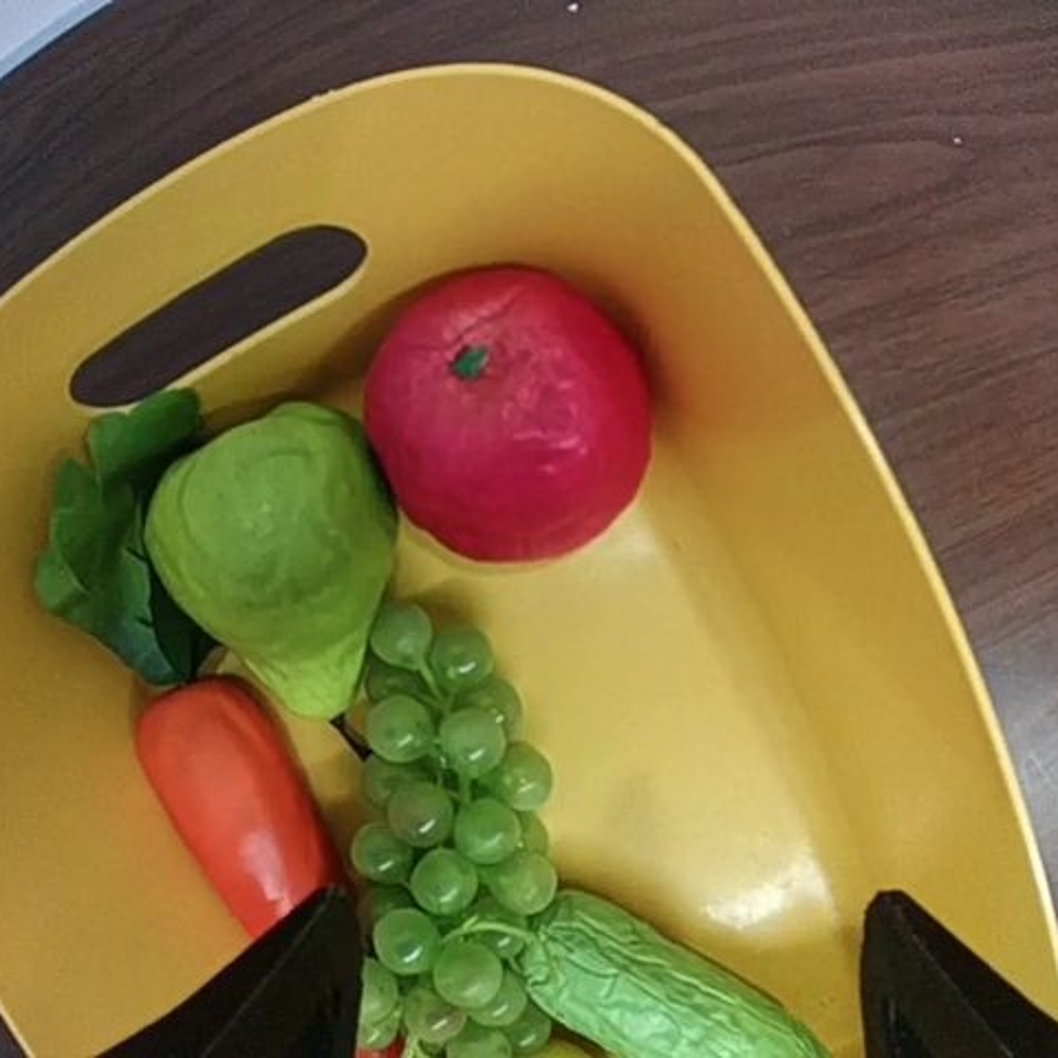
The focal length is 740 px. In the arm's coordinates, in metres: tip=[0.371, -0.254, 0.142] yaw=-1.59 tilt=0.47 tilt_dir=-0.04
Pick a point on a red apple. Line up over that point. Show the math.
Red apple: at (508, 411)
Going straight down, the gripper lands at: (604, 743)
Error right in the picture ≈ -0.022 m
Error up in the picture ≈ 0.086 m
Picture right, in the arm's axes = (cos(yaw), sin(yaw)) = (cos(-1.59), sin(-1.59)) = (-0.019, -1.000)
Picture up, in the arm's axes = (-sin(yaw), cos(yaw)) = (1.000, -0.019)
Move = error right × picture right + error up × picture up = -0.022 × (-0.019, -1.000) + 0.086 × (1.000, -0.019) = (0.086, 0.020) m
New position = tip + move = (0.371, -0.254) + (0.086, 0.020) = (0.457, -0.234) m
Distance to move = √(0.086² + 0.020²) = 0.088 m
Already lined up (within 0.02 m)? 0.088 ≥ 0.02, so no
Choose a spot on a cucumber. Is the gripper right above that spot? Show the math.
Cucumber: at (651, 1006)
Going straight down, the gripper lands at: (604, 743)
Error right in the picture ≈ 0.013 m
Error up in the picture ≈ -0.071 m
Picture right, in the arm's axes = (cos(yaw), sin(yaw)) = (cos(-1.59), sin(-1.59)) = (-0.019, -1.000)
Picture up, in the arm's axes = (-sin(yaw), cos(yaw)) = (1.000, -0.019)
Move = error right × picture right + error up × picture up = 0.013 × (-0.019, -1.000) + (-0.071) × (1.000, -0.019) = (-0.071, -0.012) m
New position = tip + move = (0.371, -0.254) + (-0.071, -0.012) = (0.300, -0.266) m
Distance to move = √((-0.071)² + (-0.012)²) = 0.072 m
Lined up (within 0.02 m)? 0.072 ≥ 0.02, so no
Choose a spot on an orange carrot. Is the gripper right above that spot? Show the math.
Orange carrot: at (232, 794)
Going straight down, the gripper lands at: (604, 743)
Error right in the picture ≈ -0.106 m
Error up in the picture ≈ -0.013 m
Picture right, in the arm's axes = (cos(yaw), sin(yaw)) = (cos(-1.59), sin(-1.59)) = (-0.019, -1.000)
Picture up, in the arm's axes = (-sin(yaw), cos(yaw)) = (1.000, -0.019)
Move = error right × picture right + error up × picture up = -0.106 × (-0.019, -1.000) + (-0.013) × (1.000, -0.019) = (-0.011, 0.106) m
New position = tip + move = (0.371, -0.254) + (-0.011, 0.106) = (0.360, -0.148) m
Distance to move = √((-0.011)² + 0.106²) = 0.107 m
Lined up (within 0.02 m)? 0.107 ≥ 0.02, so no
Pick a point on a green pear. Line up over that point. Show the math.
Green pear: at (276, 543)
Going straight down, the gripper lands at: (604, 743)
Error right in the picture ≈ -0.078 m
Error up in the picture ≈ 0.058 m
Picture right, in the arm's axes = (cos(yaw), sin(yaw)) = (cos(-1.59), sin(-1.59)) = (-0.019, -1.000)
Picture up, in the arm's axes = (-sin(yaw), cos(yaw)) = (1.000, -0.019)
Move = error right × picture right + error up × picture up = -0.078 × (-0.019, -1.000) + 0.058 × (1.000, -0.019) = (0.059, 0.077) m
New position = tip + move = (0.371, -0.254) + (0.059, 0.077) = (0.430, -0.177) m
Distance to move = √(0.059² + 0.077²) = 0.097 m
Already lined up (within 0.02 m)? 0.097 ≥ 0.02, so no
